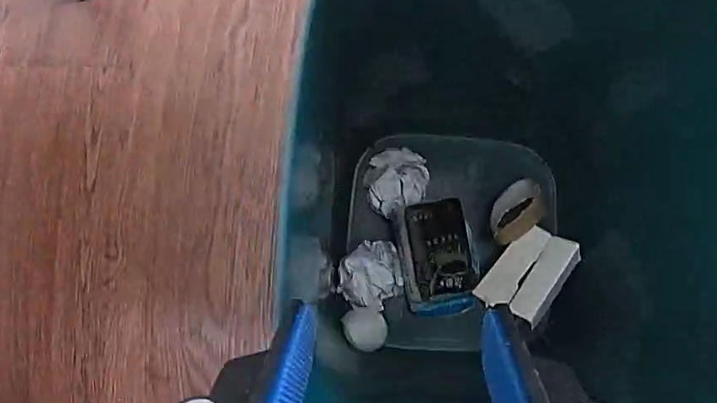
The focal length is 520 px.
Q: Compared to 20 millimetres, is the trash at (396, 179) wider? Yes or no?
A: Yes
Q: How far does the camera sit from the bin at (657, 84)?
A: 268 millimetres
